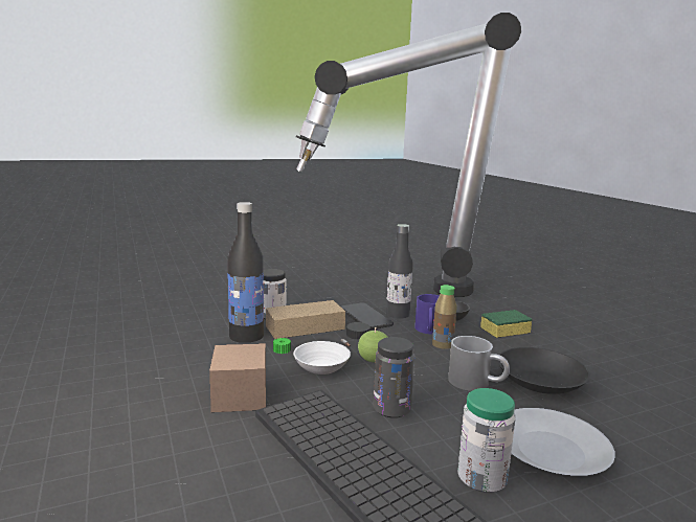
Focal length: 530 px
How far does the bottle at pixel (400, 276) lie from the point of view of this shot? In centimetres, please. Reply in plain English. I'd estimate 130 centimetres.
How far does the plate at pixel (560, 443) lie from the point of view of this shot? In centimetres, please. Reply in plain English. I'd estimate 84 centimetres.
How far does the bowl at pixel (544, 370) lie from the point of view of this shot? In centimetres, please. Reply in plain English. I'd estimate 107 centimetres.
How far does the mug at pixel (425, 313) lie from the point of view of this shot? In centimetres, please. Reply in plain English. I'd estimate 123 centimetres.
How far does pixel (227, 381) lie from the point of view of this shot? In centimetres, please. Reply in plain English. I'd estimate 88 centimetres.
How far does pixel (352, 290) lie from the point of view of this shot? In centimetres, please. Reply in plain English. I'd estimate 152 centimetres.
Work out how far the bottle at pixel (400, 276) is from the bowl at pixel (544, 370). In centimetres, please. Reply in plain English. It comes to 40 centimetres.
